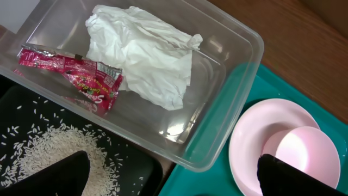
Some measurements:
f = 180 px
1. Is the red sauce packet @ [76, 73] left or right of the gripper, and by how much (cm)? Answer in JSON. Count right as positive.
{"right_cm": -14.1}
2. from the fingertips, is the crumpled napkin @ [144, 52] under 40 centimeters away
Answer in JSON.
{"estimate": true}
3. Looking down the gripper's axis, how far ahead of the tips is the red sauce packet @ [76, 73] (cm)? Answer in JSON.
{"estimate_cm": 17.4}
